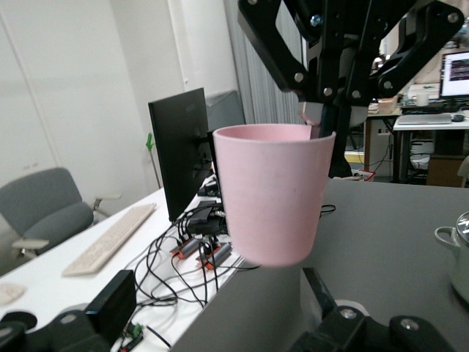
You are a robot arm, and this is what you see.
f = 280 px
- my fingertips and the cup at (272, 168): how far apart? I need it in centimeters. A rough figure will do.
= 8
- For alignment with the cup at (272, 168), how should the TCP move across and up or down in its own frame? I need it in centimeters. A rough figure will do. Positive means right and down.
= [3, -7]
